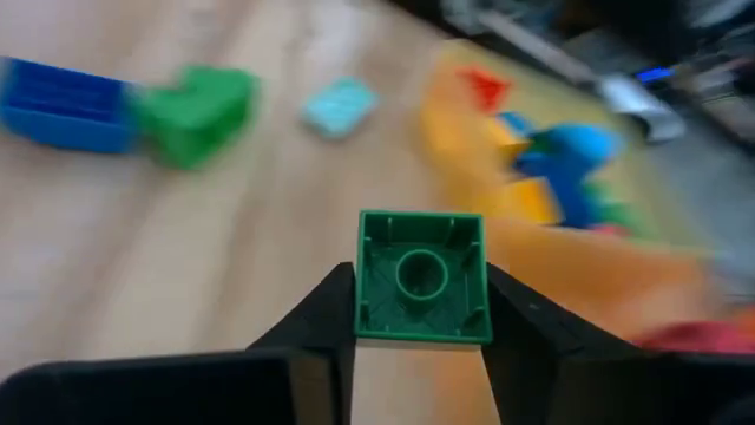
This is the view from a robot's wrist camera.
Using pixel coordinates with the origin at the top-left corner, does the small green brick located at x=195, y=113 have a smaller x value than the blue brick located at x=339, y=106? Yes.
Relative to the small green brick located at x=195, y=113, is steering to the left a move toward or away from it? Toward.
